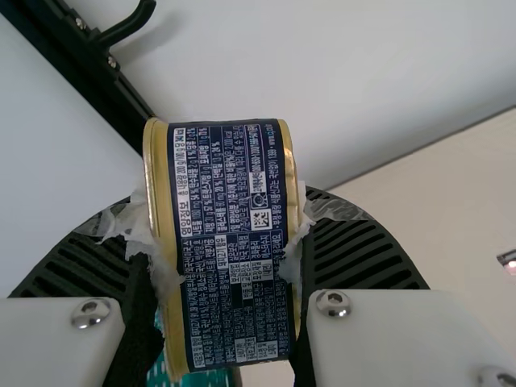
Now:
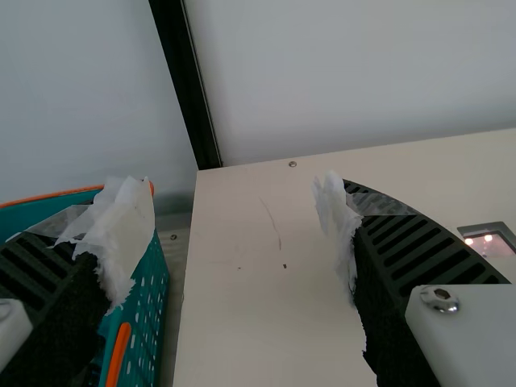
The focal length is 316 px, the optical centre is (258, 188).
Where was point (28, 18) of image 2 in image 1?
[13, 175]
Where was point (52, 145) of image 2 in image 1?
hidden
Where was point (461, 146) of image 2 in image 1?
[485, 140]
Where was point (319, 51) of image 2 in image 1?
[303, 98]
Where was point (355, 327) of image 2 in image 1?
out of view
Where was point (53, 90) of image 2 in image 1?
[61, 219]
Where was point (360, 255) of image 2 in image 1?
on the gripper
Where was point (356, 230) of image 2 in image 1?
on the gripper
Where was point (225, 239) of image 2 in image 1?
hidden
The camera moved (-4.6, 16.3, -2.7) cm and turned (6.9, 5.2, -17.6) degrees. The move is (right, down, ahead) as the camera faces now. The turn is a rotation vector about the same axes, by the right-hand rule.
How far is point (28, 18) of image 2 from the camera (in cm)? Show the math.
Same point in image 1: (13, 175)
Lens distortion: small
With the camera's turn undone = (13, 175) rotated by (-6.9, -5.2, 17.6) degrees = (-22, 130)
Shift in y = 130 - 18 = 112 px
Pixels from centre = 130 - 188 = -58 px
Depth = (focal length · move down - pixels from centre · move ahead) / shift = (316 · 16.3 - (-58) · (-2.7)) / 112 = (5150.8 - 156.6) / 112 = 4994.2 / 112 = 44.6 cm
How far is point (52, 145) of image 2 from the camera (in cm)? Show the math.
Same point in image 1: hidden, so can't triangulate
Depth ≈ 57.8 cm
